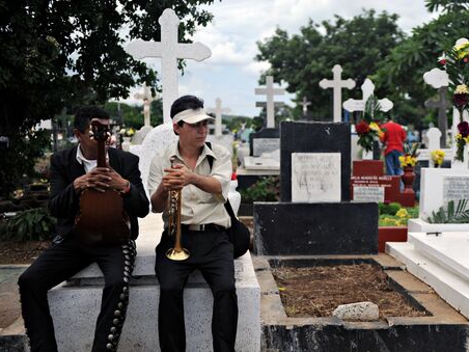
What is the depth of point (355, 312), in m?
4.223
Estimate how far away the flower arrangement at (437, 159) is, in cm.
885.5
